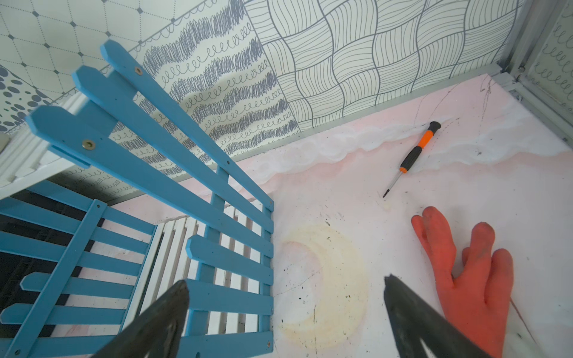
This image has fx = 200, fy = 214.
how much further does the gripper need to advance to be level with the orange-and-black screwdriver at <412, 155>
(Unit: m)

Roughly 0.228 metres ahead of the tips.

How much left-right adjustment before the fingers are lined up with the orange glove at <474, 296>? (Unit: m)

Around 0.185 metres to the right.

I need to center on the orange-and-black screwdriver at <412, 155>. Shift left or right?

Hmm, right.

